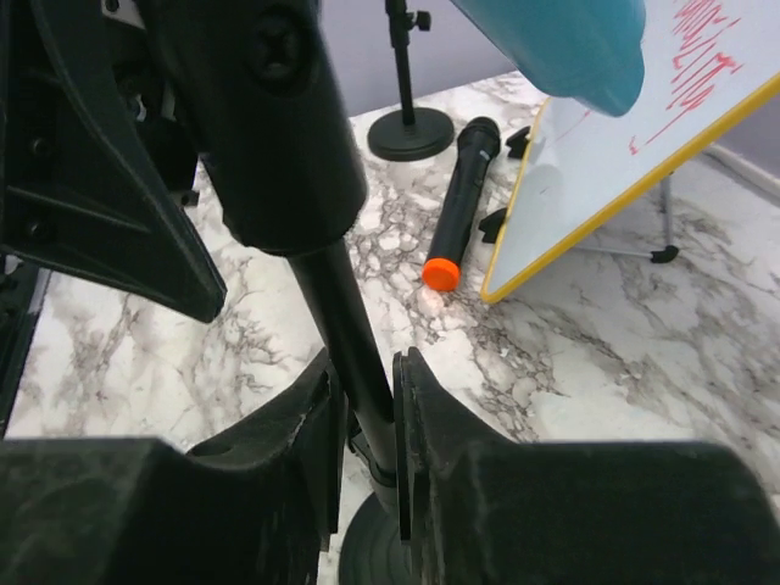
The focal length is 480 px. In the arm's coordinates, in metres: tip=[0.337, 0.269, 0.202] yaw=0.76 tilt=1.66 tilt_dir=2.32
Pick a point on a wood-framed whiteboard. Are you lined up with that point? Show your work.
Wood-framed whiteboard: pixel (711, 51)
Going straight down, the gripper lands at: (425, 553)
Error right in the image: about 0.191 m
Error up in the image: about 0.199 m
Image right, in the arm's axes = (cos(yaw), sin(yaw)) = (cos(0.76), sin(0.76)) = (0.725, 0.689)
Image up, in the arm's axes = (-sin(yaw), cos(yaw)) = (-0.689, 0.725)
Move = error right * image right + error up * image up = 0.191 * (0.725, 0.689) + 0.199 * (-0.689, 0.725) = (0.001, 0.276) m
Goal = tip + move = (0.337, 0.269) + (0.001, 0.276) = (0.338, 0.545) m
Length of the move = sqrt(0.001^2 + 0.276^2) = 0.276 m
Lined up (within 0.02 m)? 0.276 >= 0.02, so no
